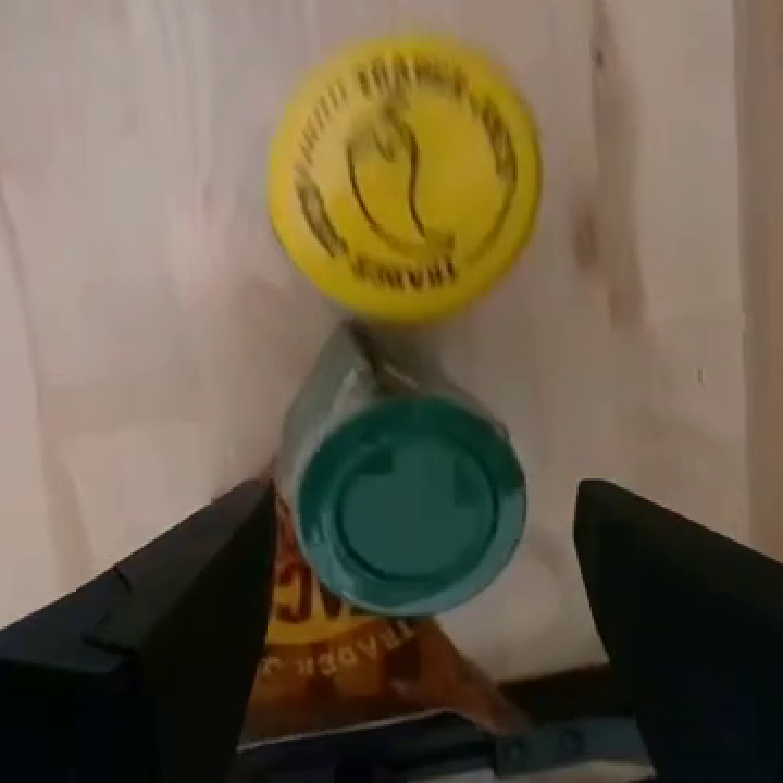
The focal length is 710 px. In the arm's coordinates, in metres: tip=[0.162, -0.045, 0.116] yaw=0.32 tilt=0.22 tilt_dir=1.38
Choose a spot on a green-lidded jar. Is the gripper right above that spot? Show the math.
Green-lidded jar: pixel (401, 499)
Spot straight below the gripper: (405, 488)
Offset right in the picture ≈ -0.001 m
Offset up in the picture ≈ -0.002 m
Picture right, in the arm's axes = (cos(yaw), sin(yaw)) = (cos(0.32), sin(0.32)) = (0.949, 0.315)
Picture up, in the arm's axes = (-sin(yaw), cos(yaw)) = (-0.315, 0.949)
Move = offset right × picture right + offset up × picture up = -0.001 × (0.949, 0.315) + (-0.002) × (-0.315, 0.949) = (0.000, -0.002) m
Target = tip + move = (0.162, -0.045) + (0.000, -0.002) = (0.162, -0.047) m
Length of the move = √(0.000² + (-0.002)²) = 0.002 m
Lined up (within 0.02 m)? 0.002 < 0.02, so yes
